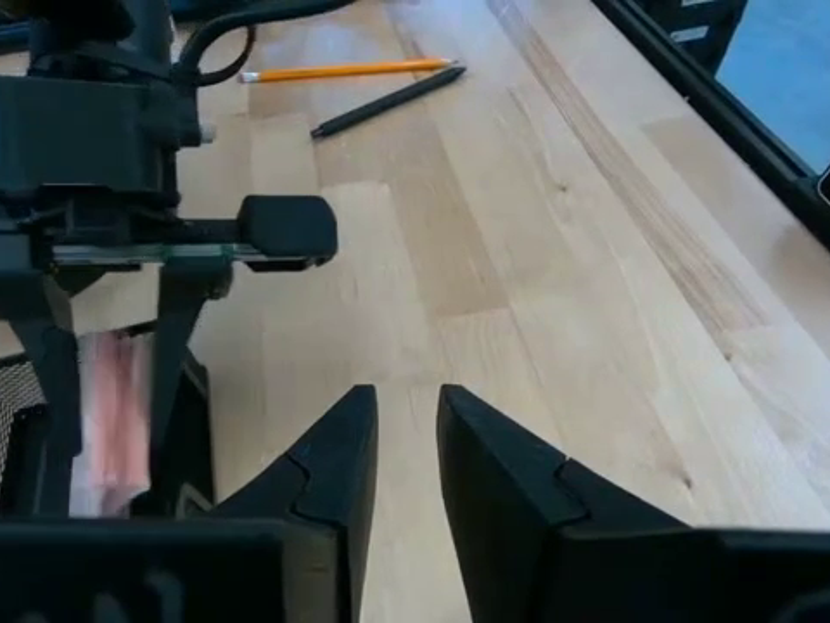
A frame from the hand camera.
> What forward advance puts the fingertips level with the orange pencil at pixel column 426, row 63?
41.8 cm
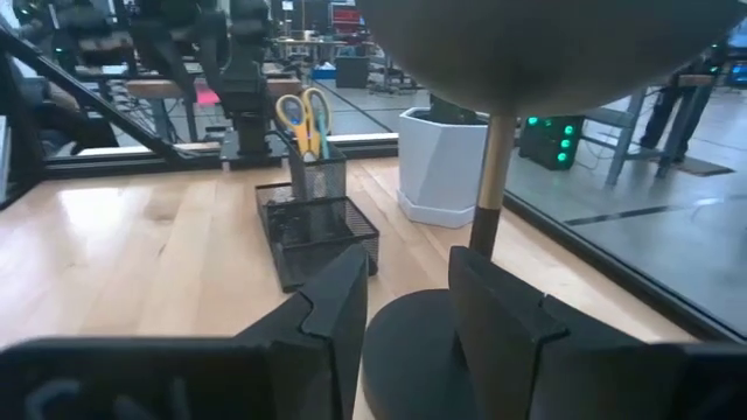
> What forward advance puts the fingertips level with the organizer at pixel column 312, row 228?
31.2 cm
